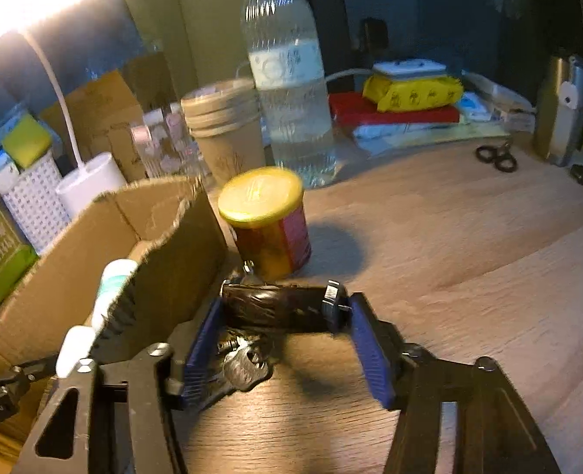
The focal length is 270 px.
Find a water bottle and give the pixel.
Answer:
(289, 74)

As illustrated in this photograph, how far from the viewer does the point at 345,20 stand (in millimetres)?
363

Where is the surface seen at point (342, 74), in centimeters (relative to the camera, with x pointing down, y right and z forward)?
(-21.5, 6.9, 30.4)

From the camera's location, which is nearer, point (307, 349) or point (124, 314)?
point (124, 314)

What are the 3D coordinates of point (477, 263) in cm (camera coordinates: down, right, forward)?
(2.2, 14.1, 16.7)

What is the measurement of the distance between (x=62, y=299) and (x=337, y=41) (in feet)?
1.727

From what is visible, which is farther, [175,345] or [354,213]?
[354,213]

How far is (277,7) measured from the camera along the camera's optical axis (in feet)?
0.501

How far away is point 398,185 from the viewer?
0.819 ft

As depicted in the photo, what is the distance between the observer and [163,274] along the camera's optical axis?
0.439 ft

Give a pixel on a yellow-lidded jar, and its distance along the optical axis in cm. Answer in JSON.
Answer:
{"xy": [267, 221], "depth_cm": 15.3}

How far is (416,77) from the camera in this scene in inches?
10.71

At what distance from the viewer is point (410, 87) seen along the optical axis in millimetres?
278

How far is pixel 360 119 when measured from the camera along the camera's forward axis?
312 millimetres

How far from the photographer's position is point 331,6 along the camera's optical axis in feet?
1.116

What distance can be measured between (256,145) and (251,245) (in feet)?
0.402

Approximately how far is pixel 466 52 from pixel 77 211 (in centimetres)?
77.6

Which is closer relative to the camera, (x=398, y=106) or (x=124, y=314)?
(x=124, y=314)

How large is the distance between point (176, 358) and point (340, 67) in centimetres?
48.3
